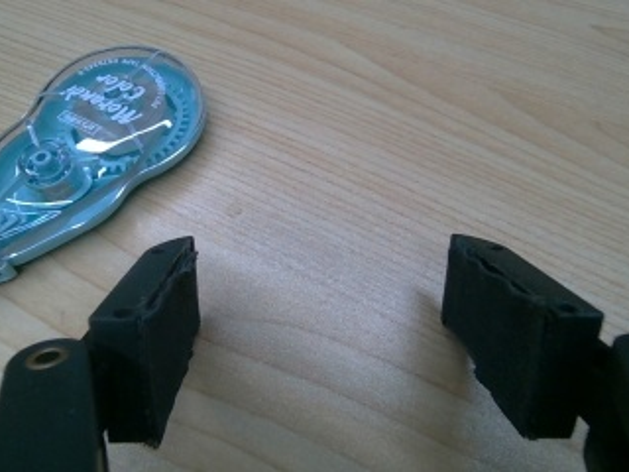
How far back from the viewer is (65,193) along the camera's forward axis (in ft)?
0.361

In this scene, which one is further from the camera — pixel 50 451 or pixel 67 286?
pixel 67 286

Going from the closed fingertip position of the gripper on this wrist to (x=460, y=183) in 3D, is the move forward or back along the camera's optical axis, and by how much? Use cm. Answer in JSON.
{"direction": "forward", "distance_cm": 2.0}

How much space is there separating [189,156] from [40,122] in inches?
1.74

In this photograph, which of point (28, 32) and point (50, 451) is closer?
point (50, 451)

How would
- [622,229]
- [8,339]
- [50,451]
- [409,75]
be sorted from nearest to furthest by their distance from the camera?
1. [50,451]
2. [8,339]
3. [622,229]
4. [409,75]

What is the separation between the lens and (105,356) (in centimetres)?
6.1

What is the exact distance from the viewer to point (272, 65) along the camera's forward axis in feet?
0.511

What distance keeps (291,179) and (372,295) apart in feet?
0.141

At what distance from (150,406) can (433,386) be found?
66 millimetres

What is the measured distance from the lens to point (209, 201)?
0.123 m

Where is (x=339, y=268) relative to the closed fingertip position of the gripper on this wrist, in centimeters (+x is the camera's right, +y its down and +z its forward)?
(0.6, 0.0, 0.3)

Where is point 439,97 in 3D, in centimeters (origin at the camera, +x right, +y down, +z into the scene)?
(4.3, -4.8, 15.2)

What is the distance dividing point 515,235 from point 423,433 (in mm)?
62

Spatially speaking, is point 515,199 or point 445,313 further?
point 515,199

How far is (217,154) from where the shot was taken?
0.133 metres

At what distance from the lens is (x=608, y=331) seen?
112mm

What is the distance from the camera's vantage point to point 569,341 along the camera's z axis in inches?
2.57

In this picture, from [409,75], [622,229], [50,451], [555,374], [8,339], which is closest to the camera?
[50,451]

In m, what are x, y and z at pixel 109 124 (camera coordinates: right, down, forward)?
(-0.061, -0.033, 0.122)

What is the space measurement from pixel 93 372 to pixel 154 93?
0.308ft

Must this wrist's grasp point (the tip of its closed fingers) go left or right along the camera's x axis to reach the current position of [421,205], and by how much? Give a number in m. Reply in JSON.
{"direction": "right", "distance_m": 0.031}

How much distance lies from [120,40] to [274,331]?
13.1 cm

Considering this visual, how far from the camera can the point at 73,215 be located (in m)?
0.110

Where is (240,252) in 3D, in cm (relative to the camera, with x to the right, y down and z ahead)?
(-2.0, 0.5, 11.6)

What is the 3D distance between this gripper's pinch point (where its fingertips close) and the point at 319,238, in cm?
1.0

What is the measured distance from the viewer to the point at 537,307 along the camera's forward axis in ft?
0.219
